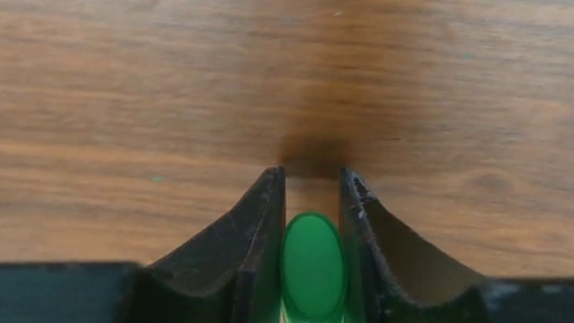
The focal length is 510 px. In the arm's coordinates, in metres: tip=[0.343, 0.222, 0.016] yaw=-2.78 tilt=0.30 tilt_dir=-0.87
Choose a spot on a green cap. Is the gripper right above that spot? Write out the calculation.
Green cap: at (313, 271)
Spot straight below the gripper: (312, 178)
Gap right in the picture ~ 0.005 m
Gap up in the picture ~ 0.007 m (measured in the arm's xy plane; from this camera angle, the point appears below the landing spot)
Picture right, in the arm's axes = (cos(yaw), sin(yaw)) = (cos(-2.78), sin(-2.78)) = (-0.935, -0.354)
Picture up, in the arm's axes = (-sin(yaw), cos(yaw)) = (0.354, -0.935)
Move = gap right * picture right + gap up * picture up = 0.005 * (-0.935, -0.354) + 0.007 * (0.354, -0.935) = (-0.002, -0.008) m
Goal = tip + move = (0.343, 0.222) + (-0.002, -0.008) = (0.341, 0.214) m
Distance to move = sqrt((-0.002)**2 + (-0.008)**2) = 0.008 m
Lined up (within 0.02 m)? 0.008 < 0.02, so yes
